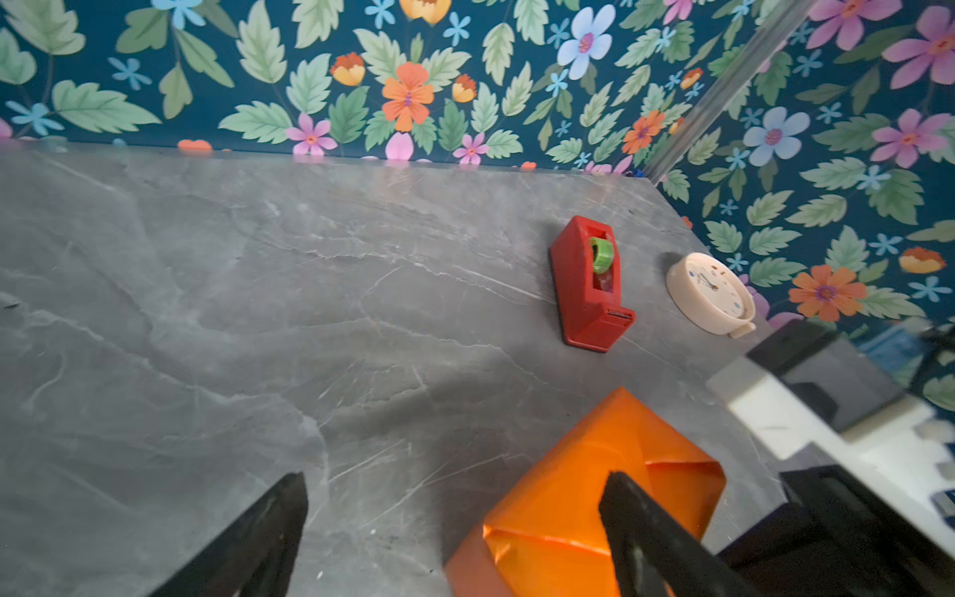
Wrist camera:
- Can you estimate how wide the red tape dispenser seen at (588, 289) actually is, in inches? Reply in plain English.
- The physical width of the red tape dispenser seen at (588, 289) comes out to 3.1 inches.
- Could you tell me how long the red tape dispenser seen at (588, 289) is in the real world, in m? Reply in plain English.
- The span of the red tape dispenser seen at (588, 289) along its longest direction is 0.163 metres.
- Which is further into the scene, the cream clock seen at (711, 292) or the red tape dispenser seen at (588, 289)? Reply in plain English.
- For the cream clock seen at (711, 292) versus the red tape dispenser seen at (588, 289), the deeper object is the cream clock.
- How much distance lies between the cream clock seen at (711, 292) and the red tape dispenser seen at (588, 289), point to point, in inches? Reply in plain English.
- A straight line from the cream clock seen at (711, 292) to the red tape dispenser seen at (588, 289) would be 10.5 inches long.
